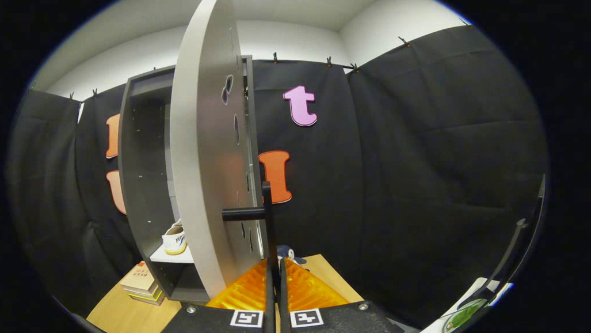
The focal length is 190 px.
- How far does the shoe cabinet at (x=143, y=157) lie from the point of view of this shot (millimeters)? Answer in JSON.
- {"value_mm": 443}
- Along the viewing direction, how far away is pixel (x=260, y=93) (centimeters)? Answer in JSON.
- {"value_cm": 91.8}
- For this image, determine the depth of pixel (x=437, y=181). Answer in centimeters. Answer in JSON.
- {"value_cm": 66.8}
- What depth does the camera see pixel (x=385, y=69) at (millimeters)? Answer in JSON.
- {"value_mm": 821}
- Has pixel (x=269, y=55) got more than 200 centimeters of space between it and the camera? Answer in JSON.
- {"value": false}
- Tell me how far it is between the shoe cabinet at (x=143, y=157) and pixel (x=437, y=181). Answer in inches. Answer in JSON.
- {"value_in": 44.5}
